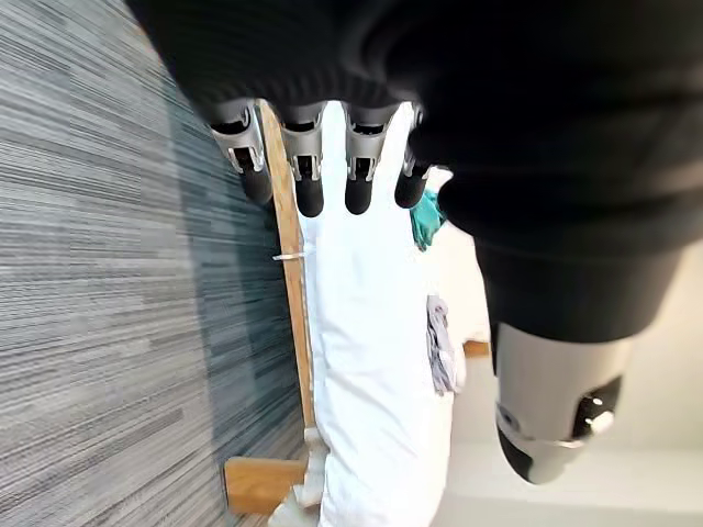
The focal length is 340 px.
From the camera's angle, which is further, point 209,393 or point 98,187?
point 209,393

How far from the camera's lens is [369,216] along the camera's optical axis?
0.757 meters

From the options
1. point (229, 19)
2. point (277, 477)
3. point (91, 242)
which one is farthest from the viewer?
point (277, 477)

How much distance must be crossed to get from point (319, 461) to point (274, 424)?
406 mm

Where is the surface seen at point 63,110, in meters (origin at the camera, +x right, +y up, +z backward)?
(-0.551, 0.322, -0.638)

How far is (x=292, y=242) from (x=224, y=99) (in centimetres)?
79.3

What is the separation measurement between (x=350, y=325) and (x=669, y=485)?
1344 mm

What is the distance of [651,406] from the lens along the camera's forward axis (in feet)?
4.402

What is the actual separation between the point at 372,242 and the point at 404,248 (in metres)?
0.072

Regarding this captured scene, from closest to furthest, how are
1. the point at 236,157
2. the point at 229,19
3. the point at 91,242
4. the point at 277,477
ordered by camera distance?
the point at 229,19 < the point at 236,157 < the point at 91,242 < the point at 277,477

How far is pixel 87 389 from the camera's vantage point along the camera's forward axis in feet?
2.100

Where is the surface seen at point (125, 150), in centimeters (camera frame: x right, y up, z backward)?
(-50.7, 28.8, -75.0)

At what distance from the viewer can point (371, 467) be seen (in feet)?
2.484

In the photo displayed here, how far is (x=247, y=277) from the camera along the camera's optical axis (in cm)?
109.7

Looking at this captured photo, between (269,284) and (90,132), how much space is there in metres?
0.643

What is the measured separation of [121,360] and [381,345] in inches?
21.21

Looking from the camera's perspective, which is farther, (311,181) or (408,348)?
(408,348)

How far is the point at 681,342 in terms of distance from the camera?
4.225 ft

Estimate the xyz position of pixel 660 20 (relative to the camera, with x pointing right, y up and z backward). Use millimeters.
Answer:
(36, 32, -41)

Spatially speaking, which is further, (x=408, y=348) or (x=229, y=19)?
(x=408, y=348)

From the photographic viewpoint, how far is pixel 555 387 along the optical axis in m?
0.087

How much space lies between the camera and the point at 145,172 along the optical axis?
2.600ft

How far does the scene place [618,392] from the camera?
0.086m
